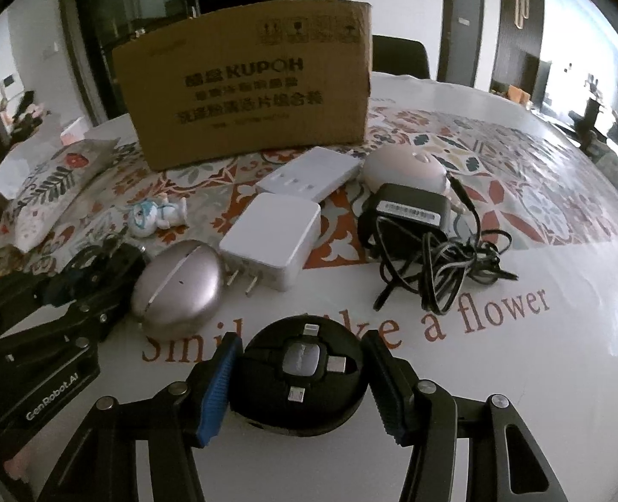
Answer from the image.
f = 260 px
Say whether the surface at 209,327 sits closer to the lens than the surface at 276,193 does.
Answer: yes
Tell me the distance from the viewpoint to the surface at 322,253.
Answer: Roughly 6.5 inches from the viewpoint.
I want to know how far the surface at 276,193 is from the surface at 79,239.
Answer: It's about 8.4 inches.
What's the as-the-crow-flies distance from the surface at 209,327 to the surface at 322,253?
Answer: It comes to 3.2 inches.
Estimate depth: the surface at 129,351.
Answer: The surface at 129,351 sits about 4.9 inches away.
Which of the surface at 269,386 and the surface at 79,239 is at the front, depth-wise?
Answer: It's the surface at 269,386.
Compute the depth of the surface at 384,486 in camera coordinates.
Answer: Roughly 3.1 inches.
